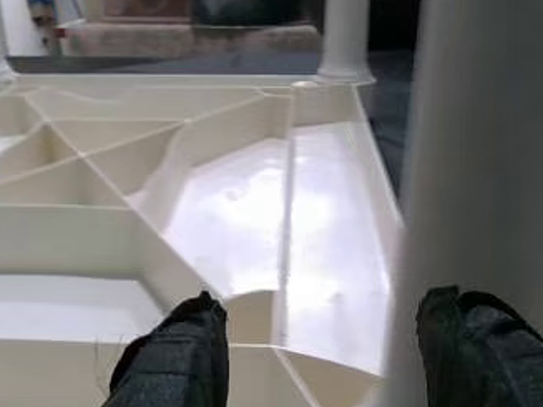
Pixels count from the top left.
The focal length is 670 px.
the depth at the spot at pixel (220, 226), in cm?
34.4cm
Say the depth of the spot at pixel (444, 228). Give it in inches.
5.0in
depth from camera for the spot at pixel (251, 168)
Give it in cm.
42.2cm
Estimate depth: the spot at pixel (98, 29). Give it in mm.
1259mm
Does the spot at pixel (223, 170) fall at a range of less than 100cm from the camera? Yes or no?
yes
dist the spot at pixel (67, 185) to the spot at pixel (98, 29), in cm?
97.5cm
